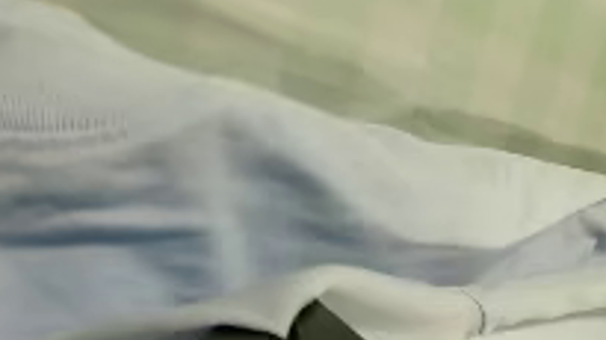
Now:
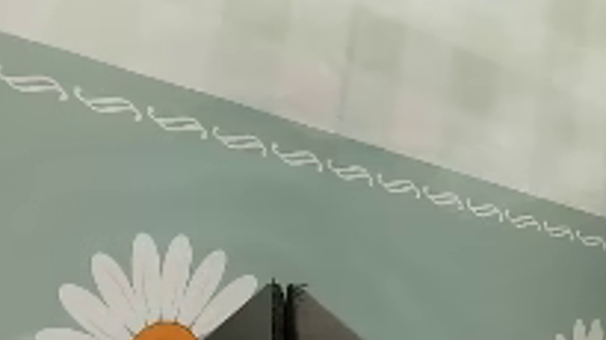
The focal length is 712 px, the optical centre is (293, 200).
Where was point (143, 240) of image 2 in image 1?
out of view
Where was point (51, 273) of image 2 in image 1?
out of view
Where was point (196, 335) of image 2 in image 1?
out of view
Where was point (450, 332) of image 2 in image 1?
out of view
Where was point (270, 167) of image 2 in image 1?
out of view
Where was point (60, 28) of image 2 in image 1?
out of view
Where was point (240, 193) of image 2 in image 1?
out of view
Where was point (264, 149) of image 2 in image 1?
out of view
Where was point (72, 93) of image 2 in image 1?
out of view
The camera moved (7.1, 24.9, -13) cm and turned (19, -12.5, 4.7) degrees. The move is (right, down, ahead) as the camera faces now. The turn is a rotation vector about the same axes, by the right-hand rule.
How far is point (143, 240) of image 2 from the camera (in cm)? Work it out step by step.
Match in image 1: out of view, so can't triangulate
Depth ~ 32.6 cm
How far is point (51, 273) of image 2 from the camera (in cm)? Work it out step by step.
Match in image 1: out of view, so can't triangulate
Depth ~ 30.5 cm
